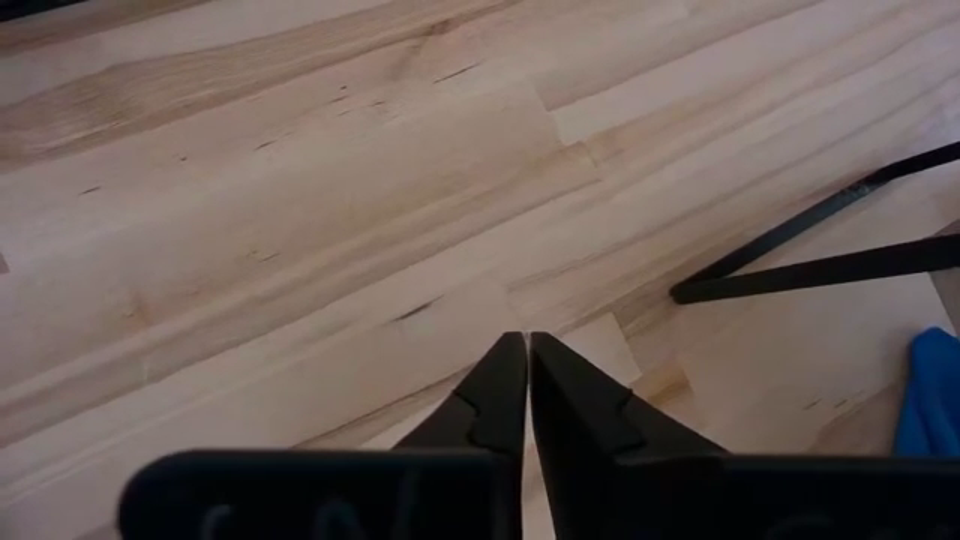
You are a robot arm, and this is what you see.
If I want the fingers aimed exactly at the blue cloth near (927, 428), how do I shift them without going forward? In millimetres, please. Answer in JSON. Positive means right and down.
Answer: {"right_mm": 275, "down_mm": 142}
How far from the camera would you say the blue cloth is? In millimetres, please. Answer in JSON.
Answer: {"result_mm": 309}
